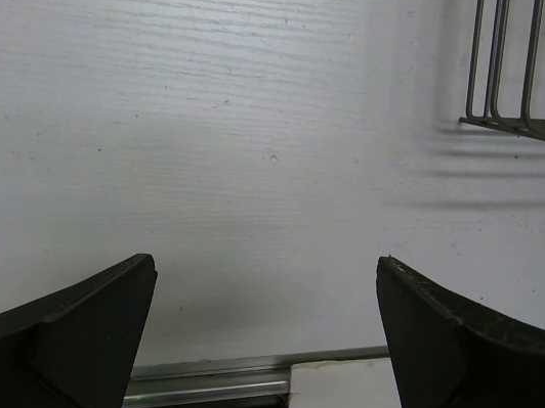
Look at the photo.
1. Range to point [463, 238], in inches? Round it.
Maybe 11 inches.
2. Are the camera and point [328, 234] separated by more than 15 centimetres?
yes
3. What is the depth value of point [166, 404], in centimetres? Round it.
The camera is 25 centimetres from point [166, 404].
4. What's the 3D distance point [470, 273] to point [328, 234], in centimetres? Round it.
Around 12 centimetres.
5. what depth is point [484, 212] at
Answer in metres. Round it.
I'd estimate 0.29 metres.
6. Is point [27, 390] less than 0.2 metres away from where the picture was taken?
yes
